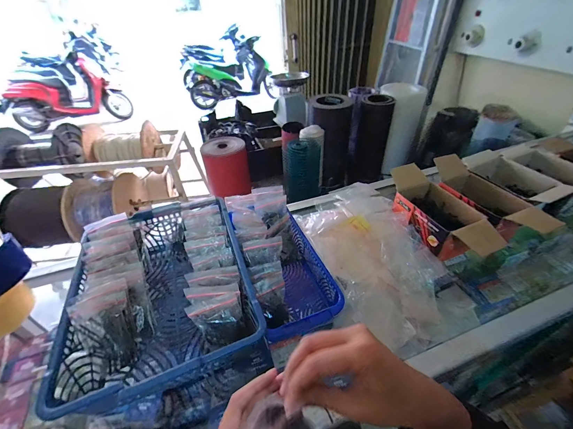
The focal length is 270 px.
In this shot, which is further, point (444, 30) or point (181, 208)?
point (444, 30)

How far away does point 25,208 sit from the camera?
51.62 inches

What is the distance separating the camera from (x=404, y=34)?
6.665 feet

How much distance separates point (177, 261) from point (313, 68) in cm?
244.7

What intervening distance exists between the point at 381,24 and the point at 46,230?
2849 millimetres

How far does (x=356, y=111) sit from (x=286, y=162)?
58.4 centimetres

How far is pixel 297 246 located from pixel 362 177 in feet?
4.396

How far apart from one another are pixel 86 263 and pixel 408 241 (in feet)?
1.678

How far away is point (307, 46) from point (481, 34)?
49.68 inches

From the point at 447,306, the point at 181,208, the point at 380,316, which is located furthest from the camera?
the point at 447,306

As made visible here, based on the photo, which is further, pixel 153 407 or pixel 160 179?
pixel 160 179

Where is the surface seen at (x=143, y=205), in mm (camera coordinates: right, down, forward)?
(-768, -50, 1437)

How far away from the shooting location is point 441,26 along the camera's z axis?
6.060ft

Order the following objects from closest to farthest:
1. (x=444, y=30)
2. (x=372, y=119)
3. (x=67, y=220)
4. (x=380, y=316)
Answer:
(x=380, y=316)
(x=67, y=220)
(x=372, y=119)
(x=444, y=30)

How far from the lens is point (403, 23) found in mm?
2031

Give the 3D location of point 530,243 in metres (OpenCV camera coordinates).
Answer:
(0.560, 0.066, 0.613)

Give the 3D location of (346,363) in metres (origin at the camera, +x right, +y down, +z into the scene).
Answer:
(0.044, 0.110, 0.196)

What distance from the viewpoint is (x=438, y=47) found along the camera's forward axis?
1888 millimetres

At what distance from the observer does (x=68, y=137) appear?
53.65 inches

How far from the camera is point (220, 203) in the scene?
1.579ft

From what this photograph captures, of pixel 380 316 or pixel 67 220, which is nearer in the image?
pixel 380 316

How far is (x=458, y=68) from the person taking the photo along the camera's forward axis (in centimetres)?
198.9

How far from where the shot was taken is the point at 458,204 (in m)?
0.478
